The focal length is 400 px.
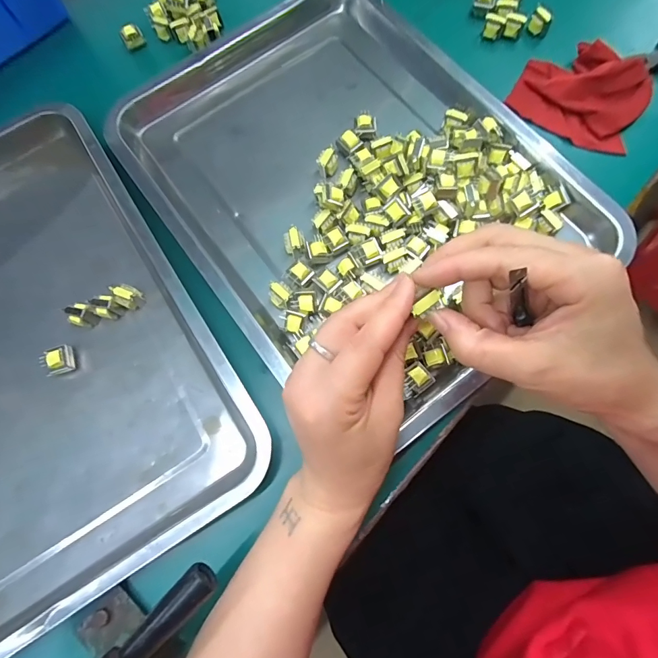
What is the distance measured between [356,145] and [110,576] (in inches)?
14.56

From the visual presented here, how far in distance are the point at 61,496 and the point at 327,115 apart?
388mm

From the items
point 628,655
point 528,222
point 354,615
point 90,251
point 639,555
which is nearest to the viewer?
point 628,655

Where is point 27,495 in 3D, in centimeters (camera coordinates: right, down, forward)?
(-22.3, 12.3, 29.6)

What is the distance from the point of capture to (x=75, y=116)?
1.170 ft

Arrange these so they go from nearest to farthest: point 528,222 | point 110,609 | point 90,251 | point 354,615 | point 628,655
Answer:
point 628,655 < point 110,609 < point 528,222 < point 90,251 < point 354,615

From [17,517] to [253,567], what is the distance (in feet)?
0.628

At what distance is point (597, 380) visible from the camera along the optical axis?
187mm

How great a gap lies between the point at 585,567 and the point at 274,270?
44.4cm

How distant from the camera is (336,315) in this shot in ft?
0.710

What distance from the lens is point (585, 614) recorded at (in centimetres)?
22.5

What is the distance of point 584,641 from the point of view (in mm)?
213

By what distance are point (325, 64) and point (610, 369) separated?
14.60 inches

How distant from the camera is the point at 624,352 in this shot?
0.604ft

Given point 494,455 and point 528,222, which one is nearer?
point 528,222

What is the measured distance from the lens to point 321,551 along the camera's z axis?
22.3cm

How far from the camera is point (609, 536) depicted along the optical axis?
0.412 meters

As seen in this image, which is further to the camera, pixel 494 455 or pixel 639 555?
pixel 494 455

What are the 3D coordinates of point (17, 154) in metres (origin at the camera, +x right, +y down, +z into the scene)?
(-0.286, -0.160, 0.367)

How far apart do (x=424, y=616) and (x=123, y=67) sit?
74.2cm

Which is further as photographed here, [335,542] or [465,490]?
[465,490]

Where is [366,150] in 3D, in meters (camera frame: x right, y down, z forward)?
(0.032, -0.153, 0.342)

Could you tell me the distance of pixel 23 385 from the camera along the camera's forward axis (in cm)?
31.7
